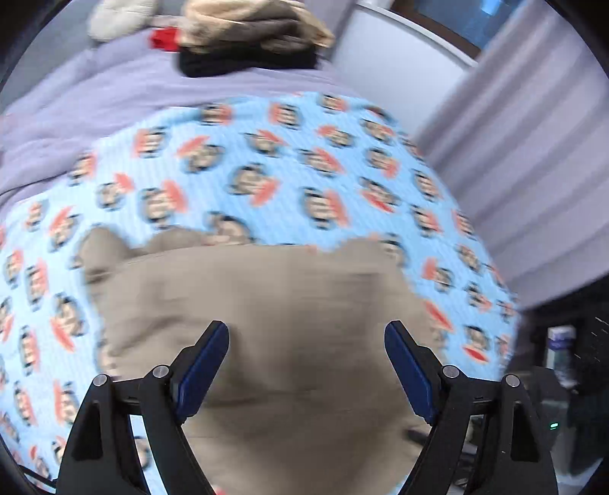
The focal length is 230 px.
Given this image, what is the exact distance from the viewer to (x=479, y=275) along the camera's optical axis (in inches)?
16.14

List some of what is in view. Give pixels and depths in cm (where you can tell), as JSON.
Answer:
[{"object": "ribbed grey panel", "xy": [514, 171]}, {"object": "purple sheet", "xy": [114, 99]}, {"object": "monkey-print blanket", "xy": [305, 160], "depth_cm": 39.2}, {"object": "tan padded jacket", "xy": [274, 305]}]

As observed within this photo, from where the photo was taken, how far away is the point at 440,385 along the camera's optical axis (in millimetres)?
63

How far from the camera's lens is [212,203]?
0.308 metres

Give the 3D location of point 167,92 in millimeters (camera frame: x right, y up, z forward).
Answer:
(-327, 395, 374)

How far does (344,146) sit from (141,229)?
0.398m

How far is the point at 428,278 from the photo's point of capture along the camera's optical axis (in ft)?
1.201

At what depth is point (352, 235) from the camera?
0.352 meters

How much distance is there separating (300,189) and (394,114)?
0.845 meters

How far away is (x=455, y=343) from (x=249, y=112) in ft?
1.928

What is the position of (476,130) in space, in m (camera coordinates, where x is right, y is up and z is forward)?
(0.641, 0.493, 0.612)

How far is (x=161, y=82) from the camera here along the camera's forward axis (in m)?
0.377

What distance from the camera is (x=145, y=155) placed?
305 millimetres

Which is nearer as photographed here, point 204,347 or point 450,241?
point 204,347

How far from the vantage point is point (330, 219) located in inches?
13.98

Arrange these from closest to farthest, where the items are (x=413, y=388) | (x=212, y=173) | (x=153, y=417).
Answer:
(x=153, y=417) < (x=413, y=388) < (x=212, y=173)

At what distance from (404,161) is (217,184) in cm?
40.3

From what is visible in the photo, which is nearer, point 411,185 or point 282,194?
point 282,194
